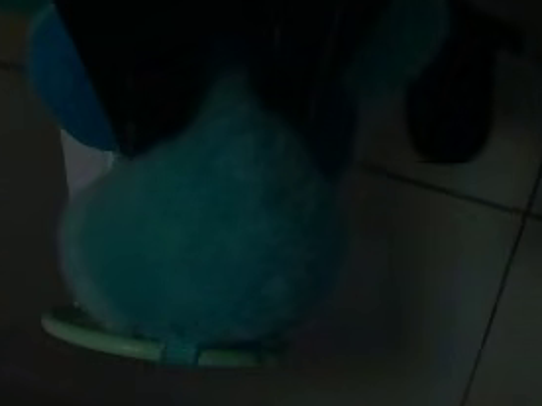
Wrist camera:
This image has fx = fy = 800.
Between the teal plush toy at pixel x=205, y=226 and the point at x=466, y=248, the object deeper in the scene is the point at x=466, y=248.
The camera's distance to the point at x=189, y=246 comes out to 8.9cm.
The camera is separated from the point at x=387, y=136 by 69.8cm.
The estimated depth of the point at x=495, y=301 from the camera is 69.3cm.
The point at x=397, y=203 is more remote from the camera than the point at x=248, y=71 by 62.8cm.
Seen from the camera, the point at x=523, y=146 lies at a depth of 72.2cm.
